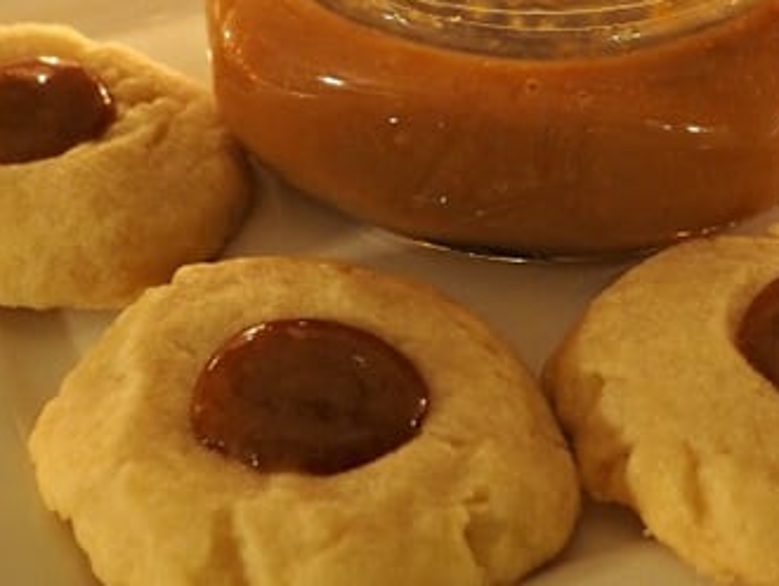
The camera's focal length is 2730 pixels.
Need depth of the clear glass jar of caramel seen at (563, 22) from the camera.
That's 34.4 centimetres.
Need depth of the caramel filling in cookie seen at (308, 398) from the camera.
That's 32.4 centimetres.
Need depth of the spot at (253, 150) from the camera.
That's 37.1 centimetres.
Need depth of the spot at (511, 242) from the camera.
That's 36.2 centimetres.
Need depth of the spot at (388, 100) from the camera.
That's 35.0 centimetres.
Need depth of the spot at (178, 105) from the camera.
That's 37.9 centimetres.
